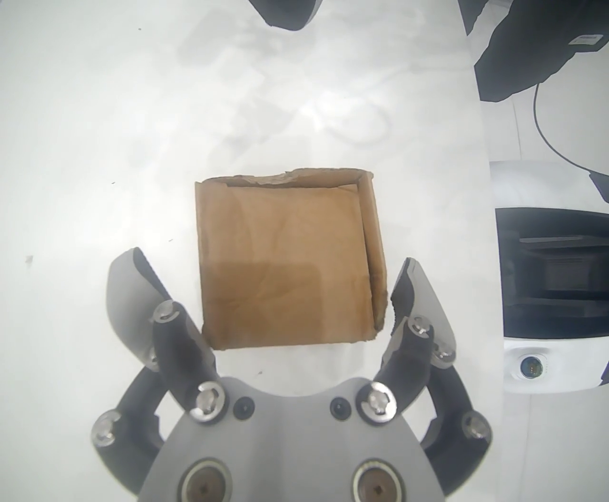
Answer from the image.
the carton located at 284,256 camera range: 0.108 m
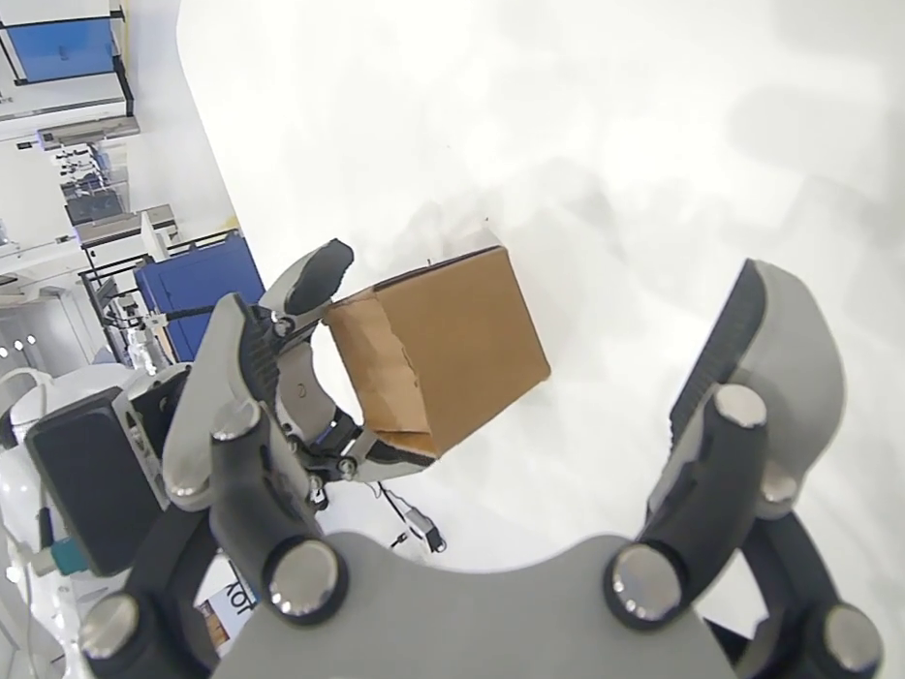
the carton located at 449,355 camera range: 0.229 m
